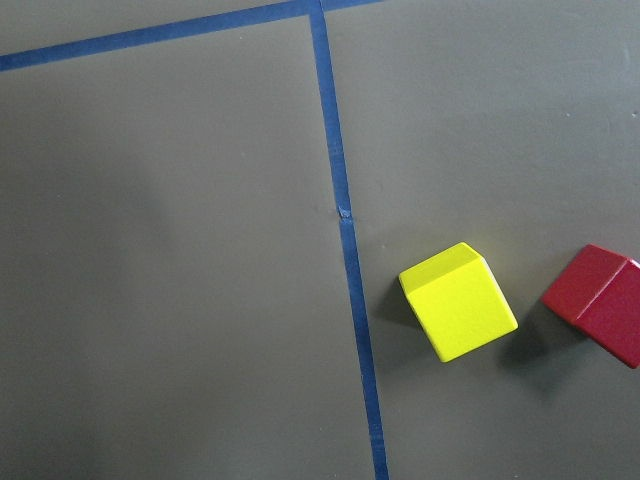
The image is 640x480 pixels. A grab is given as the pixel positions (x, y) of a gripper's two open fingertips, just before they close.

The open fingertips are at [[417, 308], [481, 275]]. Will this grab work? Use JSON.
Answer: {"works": false, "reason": "too_narrow"}

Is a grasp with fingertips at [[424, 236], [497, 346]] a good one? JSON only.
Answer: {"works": true}

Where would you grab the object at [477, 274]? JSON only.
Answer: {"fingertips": [[400, 322], [504, 271]]}

